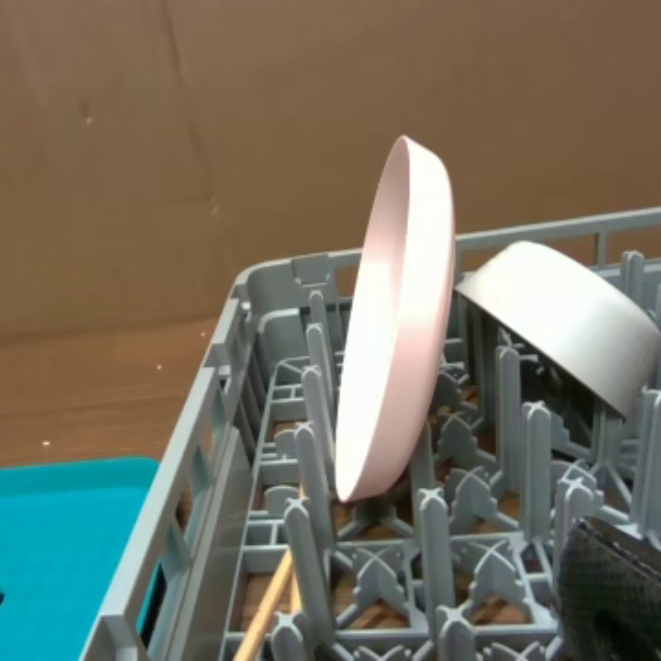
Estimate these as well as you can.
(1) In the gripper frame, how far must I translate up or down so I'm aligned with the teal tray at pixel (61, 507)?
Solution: 207 millimeters down
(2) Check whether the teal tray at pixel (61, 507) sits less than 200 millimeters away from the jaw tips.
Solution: no
